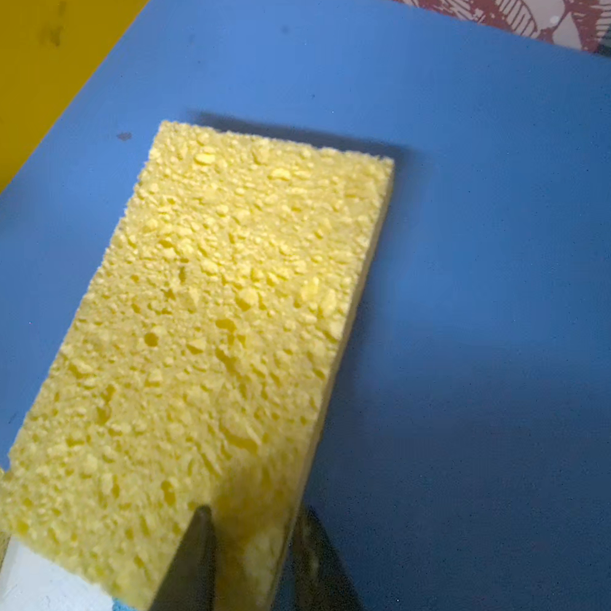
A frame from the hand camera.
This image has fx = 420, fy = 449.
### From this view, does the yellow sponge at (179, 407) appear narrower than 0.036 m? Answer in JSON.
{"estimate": false}

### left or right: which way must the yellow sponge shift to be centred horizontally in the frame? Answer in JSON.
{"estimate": "right"}

